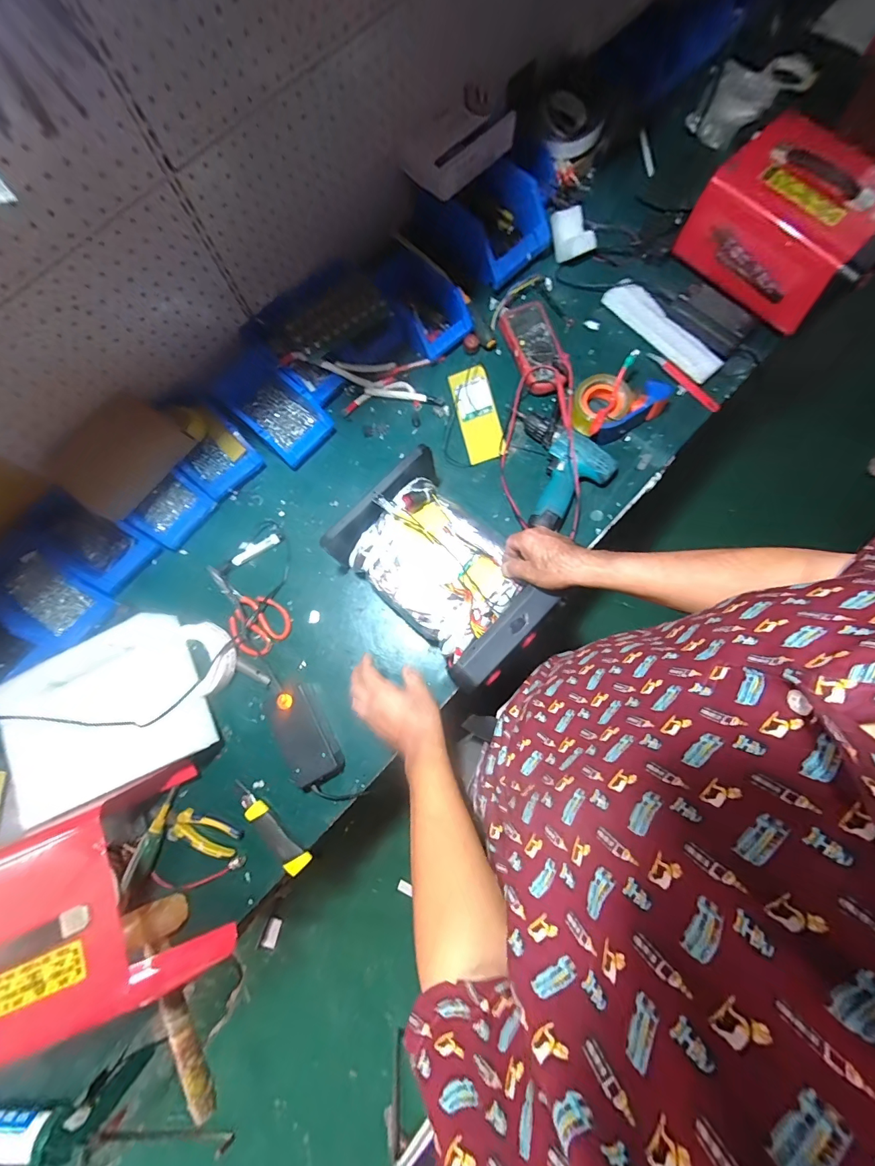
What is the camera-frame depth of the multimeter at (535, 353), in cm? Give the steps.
Edge pixels: (513, 305), (554, 393)
Real size parallel to the image plane: about 18.9 cm
Size in pixels = sqrt((554 - 513)^2 + (393 - 305)^2) = 97 px
Focal length: about 410 px
Distance from the camera = focal length * real size / size in pixels = 410 * 18.9 / 97 = 79.9 cm
